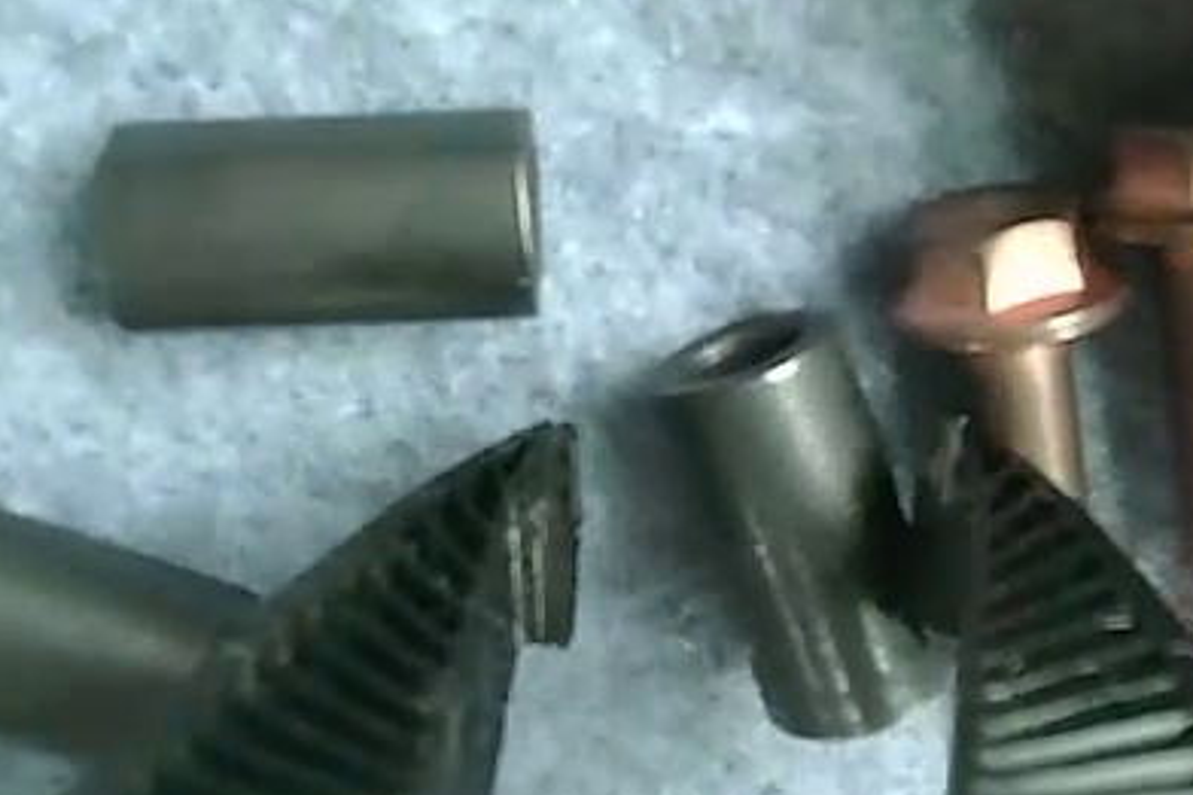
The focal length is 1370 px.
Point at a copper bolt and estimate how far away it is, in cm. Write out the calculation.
Location: (1008, 278)
Endpoints: (896, 307), (1071, 346)
Size in the image = √((1071 - 896)² + (346 - 307)²) = 179 px
Actual size ≈ 1.5 cm
Depth = focal length × actual size / size in the image = 1370 × 1.5 / 179 = 11.5 cm
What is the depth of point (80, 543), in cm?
11.8
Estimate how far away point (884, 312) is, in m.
0.127
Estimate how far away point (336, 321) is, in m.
0.112
